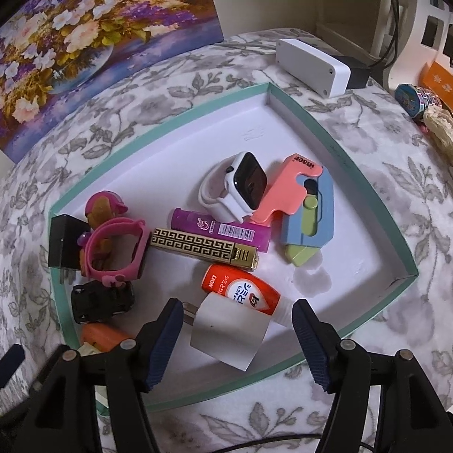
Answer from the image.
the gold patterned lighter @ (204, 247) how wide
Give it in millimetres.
Roughly 16 millimetres.
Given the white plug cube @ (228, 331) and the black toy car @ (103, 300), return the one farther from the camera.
The black toy car.
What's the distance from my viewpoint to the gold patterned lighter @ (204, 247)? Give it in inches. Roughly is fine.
Roughly 6 inches.
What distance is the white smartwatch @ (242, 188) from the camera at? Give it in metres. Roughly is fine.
Roughly 0.13 metres.
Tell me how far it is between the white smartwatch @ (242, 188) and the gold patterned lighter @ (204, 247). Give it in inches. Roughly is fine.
Roughly 2 inches.
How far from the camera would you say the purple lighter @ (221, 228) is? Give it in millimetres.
Roughly 157 millimetres.
